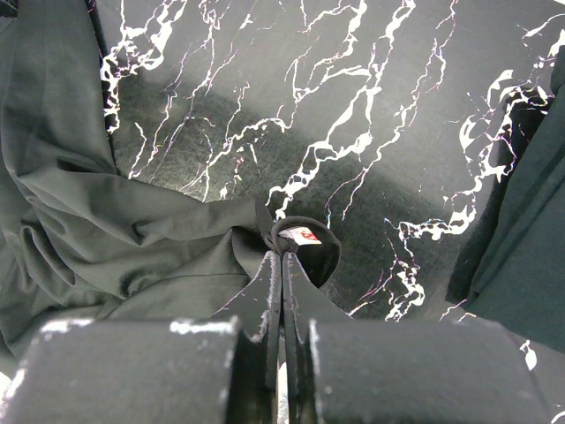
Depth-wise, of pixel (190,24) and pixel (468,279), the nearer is pixel (468,279).
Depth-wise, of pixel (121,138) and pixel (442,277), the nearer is pixel (442,277).
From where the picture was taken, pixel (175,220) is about 12 inches away.
